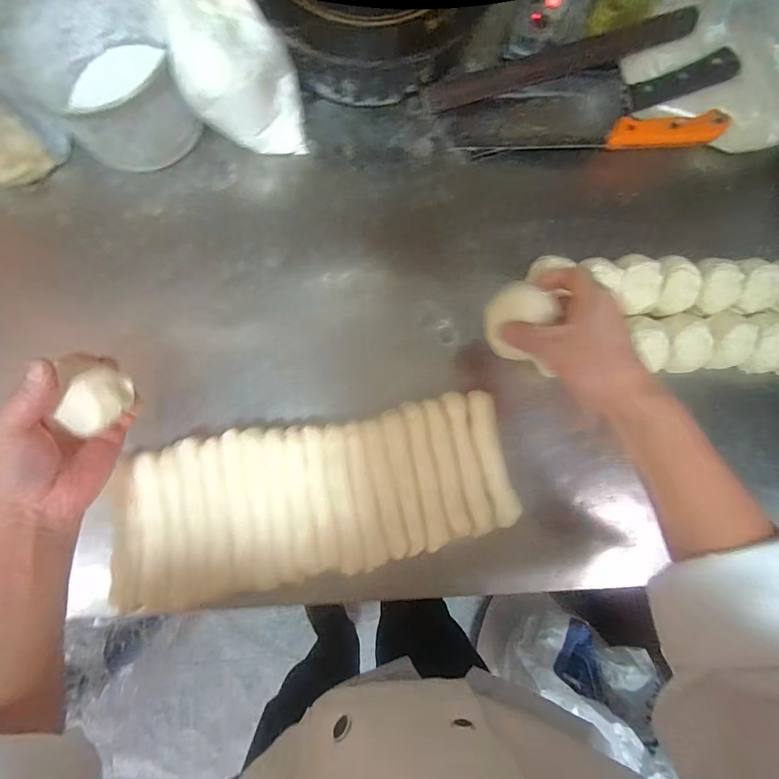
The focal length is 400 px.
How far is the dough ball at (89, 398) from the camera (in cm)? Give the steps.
Opposite edges: (61, 427), (125, 374)
True span ≈ 6.0 cm
Span in pixels = √((125 − 61)² + (427 − 374)²) = 83 px
Distance = focal length × true span ÷ span in pixels = 400 × 6.0 ÷ 83 = 28.9 cm
